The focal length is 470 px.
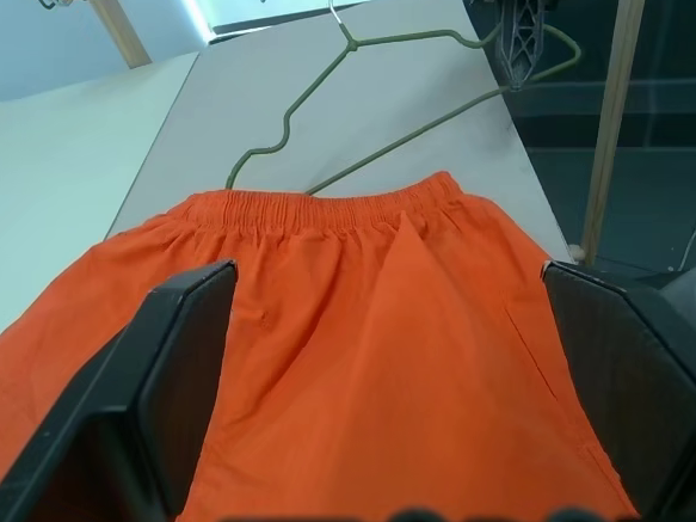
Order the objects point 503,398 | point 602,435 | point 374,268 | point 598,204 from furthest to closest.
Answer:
point 598,204
point 374,268
point 503,398
point 602,435

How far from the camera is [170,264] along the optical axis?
35.2 cm

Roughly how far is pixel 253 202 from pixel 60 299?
0.173m

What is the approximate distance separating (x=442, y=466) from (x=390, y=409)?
0.035 metres

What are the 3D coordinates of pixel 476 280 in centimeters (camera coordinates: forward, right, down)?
(28.9, 7.8, 1.1)

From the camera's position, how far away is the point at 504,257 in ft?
0.939

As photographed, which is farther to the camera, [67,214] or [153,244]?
[67,214]

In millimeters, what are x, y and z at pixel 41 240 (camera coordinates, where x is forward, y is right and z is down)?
(491, -323, -21)

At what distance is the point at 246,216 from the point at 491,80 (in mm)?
266

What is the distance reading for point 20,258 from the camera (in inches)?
18.88

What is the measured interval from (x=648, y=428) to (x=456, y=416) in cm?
15.9

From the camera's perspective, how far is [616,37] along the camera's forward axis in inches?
26.74

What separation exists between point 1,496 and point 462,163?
36.6 centimetres

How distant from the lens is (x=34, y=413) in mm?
307

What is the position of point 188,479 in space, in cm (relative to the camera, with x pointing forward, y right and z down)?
(7.7, -2.6, 3.5)

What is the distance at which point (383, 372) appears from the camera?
24.5 centimetres

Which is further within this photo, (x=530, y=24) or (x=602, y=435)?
(x=530, y=24)

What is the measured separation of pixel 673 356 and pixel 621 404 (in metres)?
0.015

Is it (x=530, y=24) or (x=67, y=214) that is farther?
(x=67, y=214)

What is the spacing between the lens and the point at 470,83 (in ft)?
1.474

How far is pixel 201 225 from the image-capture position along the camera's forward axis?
365 millimetres

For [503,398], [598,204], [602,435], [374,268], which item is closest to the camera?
[602,435]

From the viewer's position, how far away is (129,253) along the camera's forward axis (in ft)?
1.194
